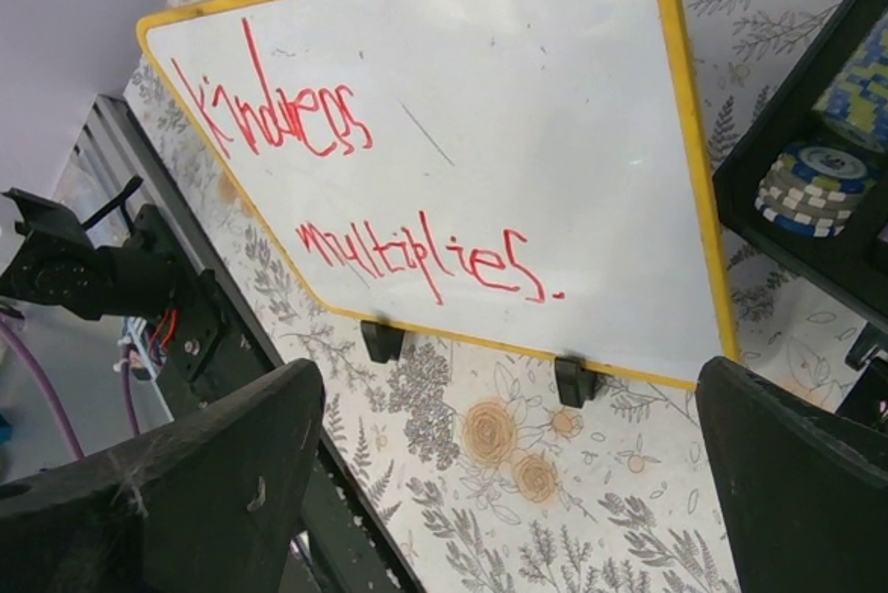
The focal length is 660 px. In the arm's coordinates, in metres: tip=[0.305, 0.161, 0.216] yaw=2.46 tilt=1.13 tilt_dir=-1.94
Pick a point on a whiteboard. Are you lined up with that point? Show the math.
Whiteboard: pixel (437, 94)
Going straight down, the gripper lands at: (752, 382)
Offset right in the picture ≈ -0.078 m
Offset up in the picture ≈ 0.114 m
Picture right, in the arm's axes = (cos(yaw), sin(yaw)) = (cos(2.46), sin(2.46)) = (-0.777, 0.630)
Picture up, in the arm's axes = (-sin(yaw), cos(yaw)) = (-0.630, -0.777)
Move = offset right * picture right + offset up * picture up = -0.078 * (-0.777, 0.630) + 0.114 * (-0.630, -0.777) = (-0.011, -0.138) m
Goal = tip + move = (0.305, 0.161) + (-0.011, -0.138) = (0.294, 0.023) m
Distance to move = sqrt((-0.011)^2 + (-0.138)^2) = 0.138 m
Lined up (within 0.02 m)? 0.138 >= 0.02, so no
